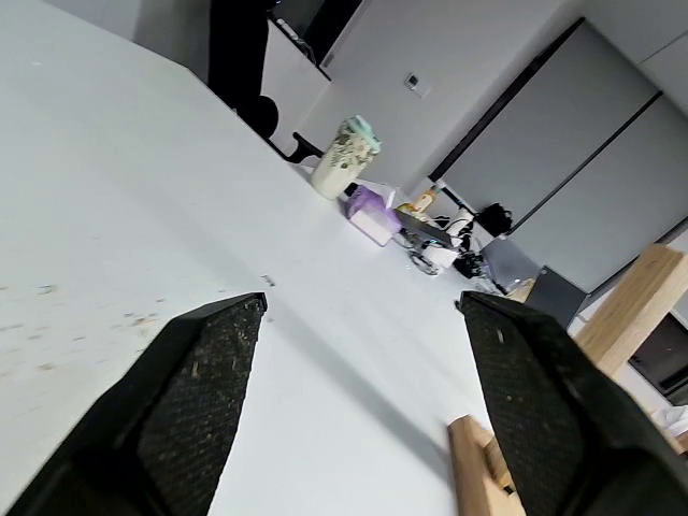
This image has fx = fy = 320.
Operator: how far away is the spot at (391, 470) from the camera in this shot
I need it in inches.
Robot: 9
Operator: Estimate how far from the lens the spot at (14, 450) is. I need it in inches.
Robot: 4
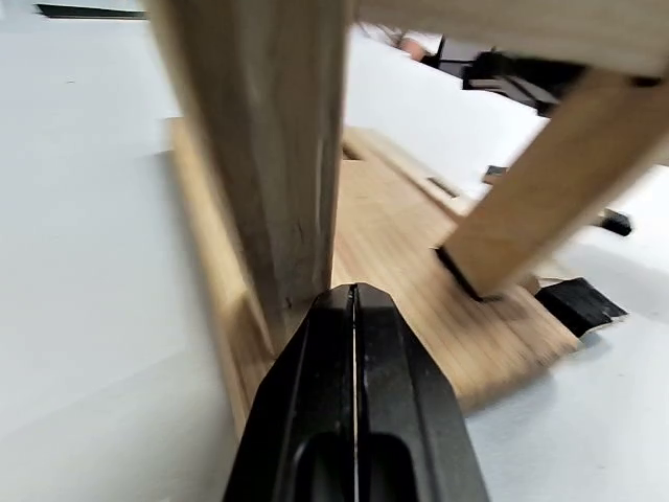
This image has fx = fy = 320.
Operator: how far away is the spot at (151, 426) from the camera in this shot
I need it in inches.
Robot: 4
Operator: Estimate how far from the lens the spot at (608, 389) is. I need it in inches.
Robot: 6
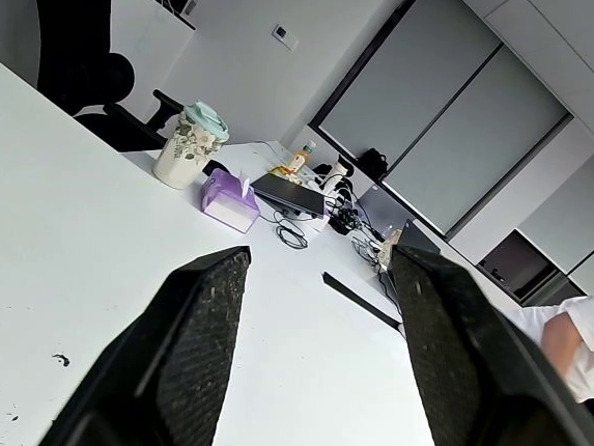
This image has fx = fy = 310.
Operator: how far away is the spot at (332, 360) from the camera in this shot
I need it in inches.
Robot: 19
Operator: Estimate how far from the lens the spot at (320, 240) is. I need it in inches.
Robot: 39
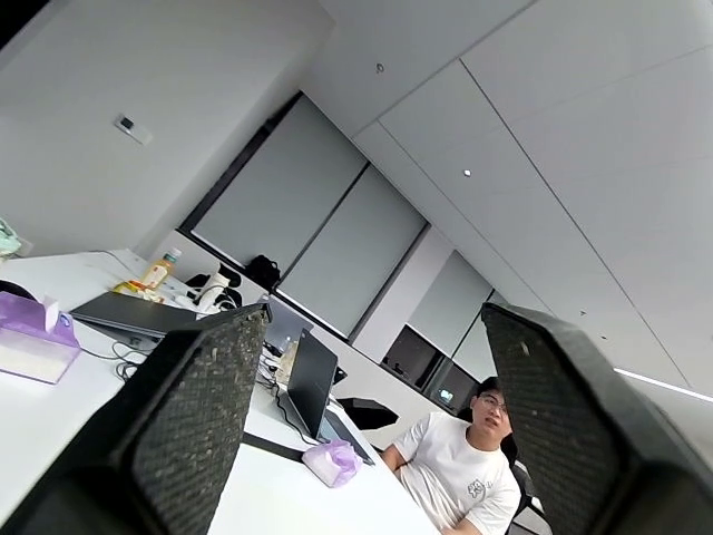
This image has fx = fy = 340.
Operator: how far away is the spot at (337, 419) from the camera in this shot
I need it in inches.
Robot: 48
Operator: Estimate how far from the lens the spot at (179, 472) is. I need it in inches.
Robot: 2
